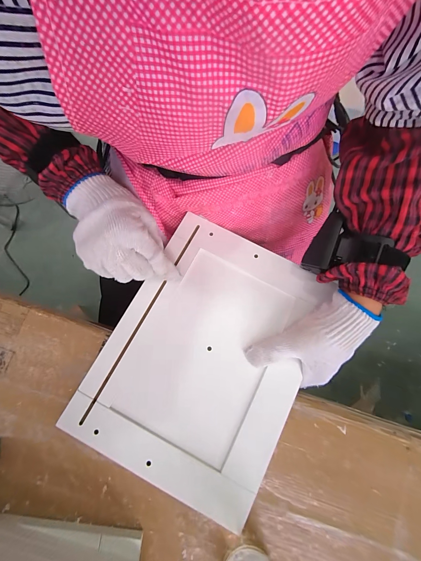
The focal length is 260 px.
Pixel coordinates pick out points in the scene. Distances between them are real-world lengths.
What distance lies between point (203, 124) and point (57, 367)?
30.0 centimetres

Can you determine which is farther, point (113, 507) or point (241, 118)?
point (113, 507)

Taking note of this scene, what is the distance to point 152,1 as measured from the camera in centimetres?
12.1

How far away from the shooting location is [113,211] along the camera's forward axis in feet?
0.874

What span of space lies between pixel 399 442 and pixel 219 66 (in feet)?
1.292

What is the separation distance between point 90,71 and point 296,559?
1.449ft

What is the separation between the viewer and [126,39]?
0.135 metres

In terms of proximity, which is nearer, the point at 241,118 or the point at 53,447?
the point at 241,118

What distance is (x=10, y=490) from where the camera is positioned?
0.899 ft

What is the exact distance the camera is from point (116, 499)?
27.4 cm

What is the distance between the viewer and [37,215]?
119.3 centimetres

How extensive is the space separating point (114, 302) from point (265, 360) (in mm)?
267

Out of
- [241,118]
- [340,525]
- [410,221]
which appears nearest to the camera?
[241,118]

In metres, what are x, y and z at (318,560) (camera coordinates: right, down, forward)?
(0.108, 0.281, 0.262)

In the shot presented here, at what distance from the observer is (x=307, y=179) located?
342 millimetres

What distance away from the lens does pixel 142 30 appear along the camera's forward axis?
132 millimetres

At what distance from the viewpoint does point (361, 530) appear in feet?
0.882

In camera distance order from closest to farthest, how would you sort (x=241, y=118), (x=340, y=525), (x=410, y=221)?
(x=241, y=118) < (x=410, y=221) < (x=340, y=525)

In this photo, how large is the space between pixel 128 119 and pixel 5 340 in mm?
292

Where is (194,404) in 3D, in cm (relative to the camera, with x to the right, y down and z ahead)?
(-1.7, 13.6, 28.8)

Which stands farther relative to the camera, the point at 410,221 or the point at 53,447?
the point at 53,447

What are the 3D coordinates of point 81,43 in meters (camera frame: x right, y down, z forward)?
(-0.068, -0.124, 0.137)

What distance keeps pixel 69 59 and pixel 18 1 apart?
0.026m
